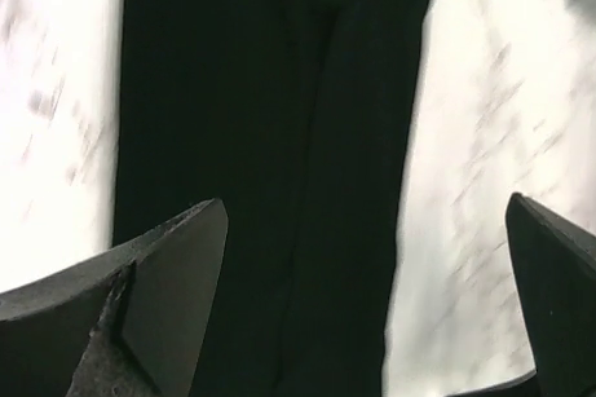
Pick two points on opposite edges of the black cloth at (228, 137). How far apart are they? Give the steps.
Physical span ≈ 23.7 cm
Edges: (119, 128), (405, 152)
Span in the image = √((405 - 119)² + (152 - 128)²) = 287 px
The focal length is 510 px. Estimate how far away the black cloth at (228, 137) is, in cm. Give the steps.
Depth = focal length × physical span / span in the image = 510 × 23.7 / 287 = 42.1 cm
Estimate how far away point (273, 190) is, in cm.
39.8
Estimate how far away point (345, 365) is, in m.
0.444
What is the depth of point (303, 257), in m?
0.417
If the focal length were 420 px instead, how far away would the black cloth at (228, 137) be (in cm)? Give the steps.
Depth = focal length × physical span / span in the image = 420 × 23.7 / 287 = 34.7 cm
